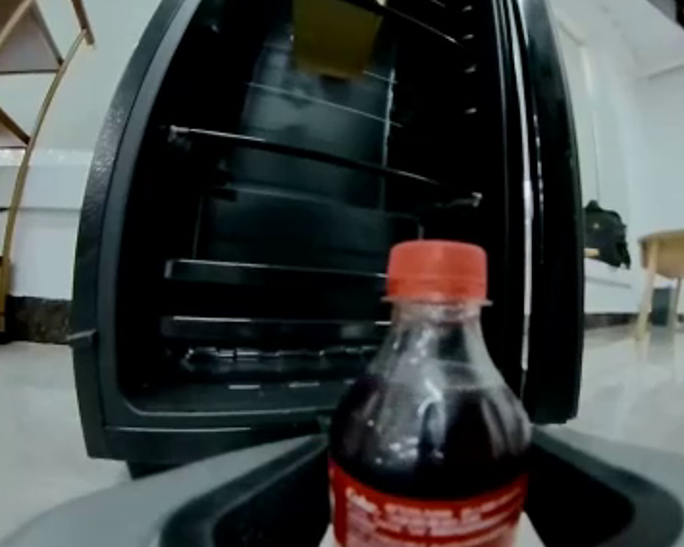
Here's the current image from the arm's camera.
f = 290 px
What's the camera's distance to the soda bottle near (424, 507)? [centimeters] 6.9 cm
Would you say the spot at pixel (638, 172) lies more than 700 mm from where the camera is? Yes
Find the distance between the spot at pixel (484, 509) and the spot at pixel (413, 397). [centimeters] 4.4 cm
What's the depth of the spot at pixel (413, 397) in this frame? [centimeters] 8.6 cm
